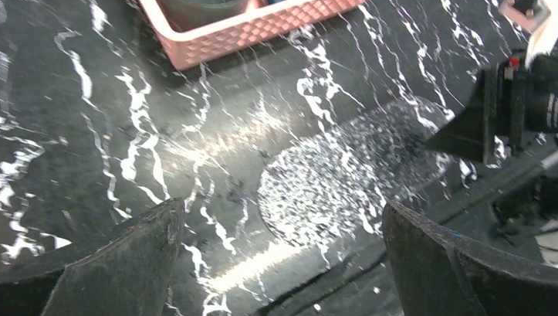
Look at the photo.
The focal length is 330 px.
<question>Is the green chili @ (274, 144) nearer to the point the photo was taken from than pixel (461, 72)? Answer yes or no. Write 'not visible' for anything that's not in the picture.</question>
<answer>not visible</answer>
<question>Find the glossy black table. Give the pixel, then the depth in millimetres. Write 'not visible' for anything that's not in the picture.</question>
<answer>(82, 171), 321 mm</answer>
